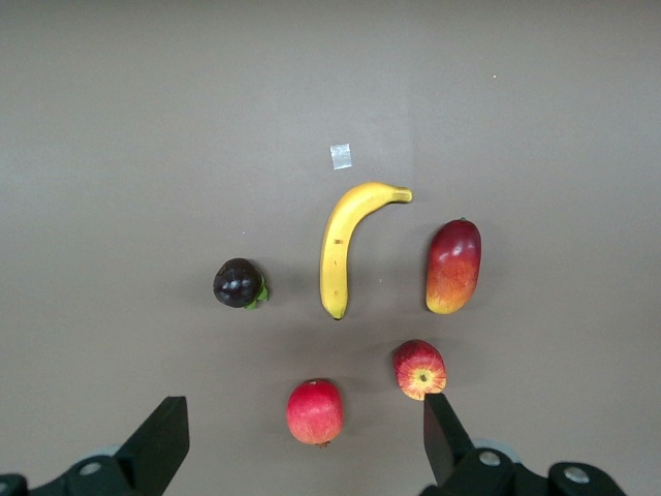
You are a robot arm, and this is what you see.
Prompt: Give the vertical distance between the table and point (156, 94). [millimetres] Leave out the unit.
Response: 0

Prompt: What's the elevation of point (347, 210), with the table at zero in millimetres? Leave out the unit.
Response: 33

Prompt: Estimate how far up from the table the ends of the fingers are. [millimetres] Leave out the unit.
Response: 376

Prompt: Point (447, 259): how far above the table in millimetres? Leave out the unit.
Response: 50

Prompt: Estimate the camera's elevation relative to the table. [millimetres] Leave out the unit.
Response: 528

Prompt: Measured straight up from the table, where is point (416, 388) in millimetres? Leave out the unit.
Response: 60

